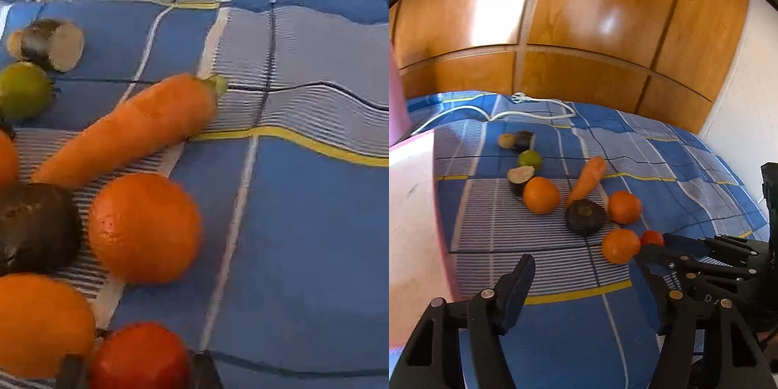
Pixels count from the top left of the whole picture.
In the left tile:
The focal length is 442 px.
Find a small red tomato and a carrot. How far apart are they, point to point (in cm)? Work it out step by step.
Small red tomato: at (139, 371), depth ≈ 11.5 cm
Carrot: at (132, 131), depth ≈ 18.2 cm
Gap across the image ≈ 8.3 cm
Depth gap = 18.2 − 11.5 = 6.7 cm
Distance = √(gap across the image² + depth gap²) = √(8.3² + 6.7²) = 10.7 cm
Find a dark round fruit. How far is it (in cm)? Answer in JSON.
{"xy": [26, 228], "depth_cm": 15.6}
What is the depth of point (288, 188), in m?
0.17
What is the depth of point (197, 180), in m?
0.19
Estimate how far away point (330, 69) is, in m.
0.22
